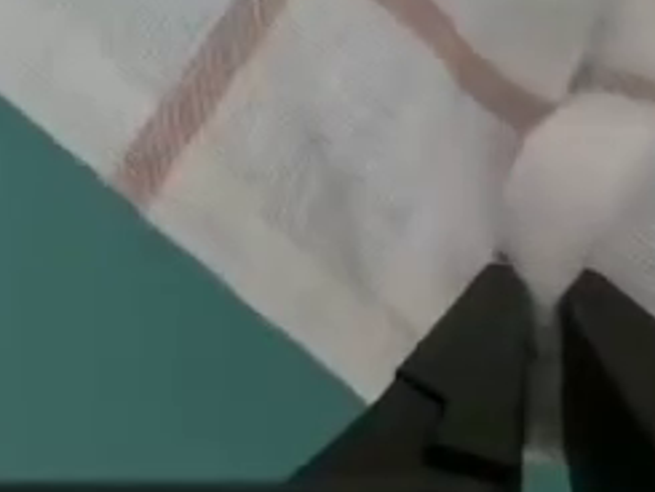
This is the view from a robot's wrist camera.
how far is the point at x=41, y=322 from the point at x=474, y=442 in real life
(Unit: inches) -> Approximately 4.0 inches.
What is the direct line distance between the point at x=116, y=60 and the point at x=303, y=348, in inches? -> 2.1 inches or so.
How far does the point at x=474, y=442 lie from the point of view of this shot, in inches? -> Around 2.5 inches.
Looking at this photo, what's the depth of the point at x=41, y=322, in inches? -> 5.8 inches or so.
quick check: the point at x=626, y=308 or the point at x=97, y=199 closer to cam? -> Looks like the point at x=626, y=308.
What distance separates the point at x=97, y=199 from the point at x=260, y=92, in inches? -> 1.3 inches
Camera distance of the point at x=260, y=92, in inches? -> That's 5.2 inches.
